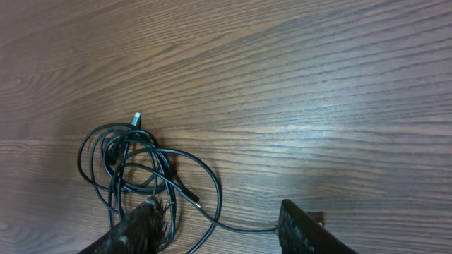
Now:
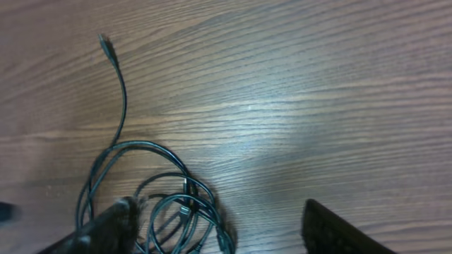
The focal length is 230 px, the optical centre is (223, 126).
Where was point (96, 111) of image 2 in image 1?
[150, 119]
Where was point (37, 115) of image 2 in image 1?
[97, 117]
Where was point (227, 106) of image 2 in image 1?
[295, 129]
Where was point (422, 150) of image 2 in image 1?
out of view
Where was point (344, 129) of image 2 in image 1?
out of view
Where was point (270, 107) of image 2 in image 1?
[352, 137]
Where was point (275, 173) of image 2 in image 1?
[351, 222]
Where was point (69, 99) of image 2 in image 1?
[127, 104]
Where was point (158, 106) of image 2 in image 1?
[214, 120]
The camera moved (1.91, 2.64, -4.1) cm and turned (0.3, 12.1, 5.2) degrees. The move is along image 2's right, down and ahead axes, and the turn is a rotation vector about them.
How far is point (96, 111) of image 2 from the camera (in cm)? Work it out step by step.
Match in image 1: (150, 119)
Lens distortion: small
Corrected for the turn = (150, 119) rotated by (-0.3, -12.1, -5.2) degrees = (92, 129)
Disparity in y = 129 - 111 = 18 px
Pixels from centre = 129 - 126 = 3 px
Depth = (focal length · move down - pixels from centre · move ahead) / disparity = (230 · 2.64 - 3 · (-4.1)) / 18 = (607.2 - (-12.3)) / 18 = 619.5 / 18 = 34.4 cm
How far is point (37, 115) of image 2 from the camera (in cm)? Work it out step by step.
Match in image 1: (97, 117)
Lens distortion: small
Corrected for the turn = (97, 117) rotated by (-0.3, -12.1, -5.2) degrees = (24, 133)
Disparity in y = 133 - 115 = 18 px
Pixels from centre = 133 - 126 = 7 px
Depth = (focal length · move down - pixels from centre · move ahead) / disparity = (230 · 2.64 - 7 · (-4.1)) / 18 = (607.2 - (-28.7)) / 18 = 635.9 / 18 = 35.3 cm
